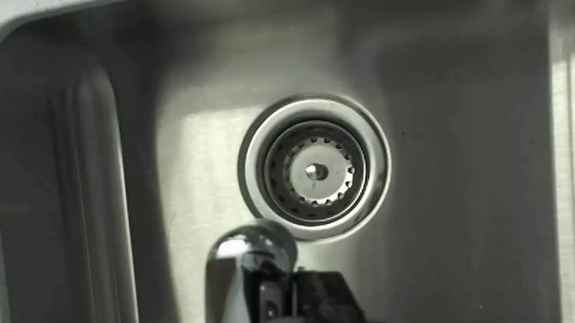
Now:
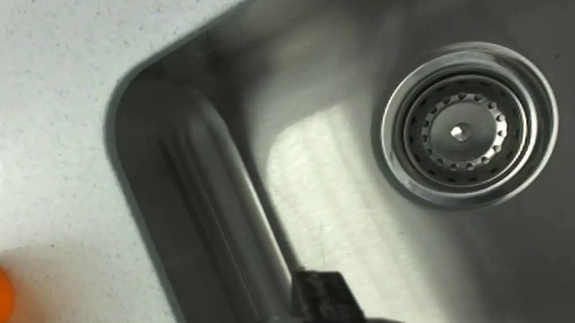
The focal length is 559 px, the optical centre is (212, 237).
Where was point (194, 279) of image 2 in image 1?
[32, 228]
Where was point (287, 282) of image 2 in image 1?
[127, 257]
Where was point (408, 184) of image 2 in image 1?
[257, 202]
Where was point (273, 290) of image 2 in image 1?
[111, 261]
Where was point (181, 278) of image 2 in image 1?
[16, 223]
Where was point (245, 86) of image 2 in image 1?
[144, 67]
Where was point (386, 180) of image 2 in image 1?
[240, 192]
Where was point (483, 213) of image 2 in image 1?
[312, 247]
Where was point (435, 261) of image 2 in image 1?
hidden
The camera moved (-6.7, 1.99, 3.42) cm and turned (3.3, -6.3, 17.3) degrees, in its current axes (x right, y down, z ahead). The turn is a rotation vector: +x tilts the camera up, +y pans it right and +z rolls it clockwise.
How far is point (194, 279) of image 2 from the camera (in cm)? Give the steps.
Match in image 1: (32, 228)
Lens distortion: small
Without the rotation = (32, 228) rotated by (-3.3, 6.3, -17.3) degrees = (106, 303)
Disparity in x = 106 − 194 = -88 px
Pixels from centre = 106 − 212 = -106 px
Depth = (focal length × move right − pixels from centre × move ahead) ÷ disparity = (559 × (-6.7) − (-106) × 3.42) ÷ (-88) = (-3745.3 − (-362.52)) ÷ (-88) = -3382.78 ÷ (-88) = 38.4 cm
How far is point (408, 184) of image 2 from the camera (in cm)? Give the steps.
Match in image 1: (257, 202)
Lens distortion: small
Without the rotation = (257, 202) rotated by (-3.3, 6.3, -17.3) degrees = (311, 212)
Disparity in x = 311 − 408 = -97 px
Pixels from centre = 311 − 212 = 99 px
Depth = (focal length × move right − pixels from centre × move ahead) ÷ disparity = (559 × (-6.7) − 99 × 3.42) ÷ (-97) = (-3745.3 − 338.58) ÷ (-97) = -4083.88 ÷ (-97) = 42.1 cm
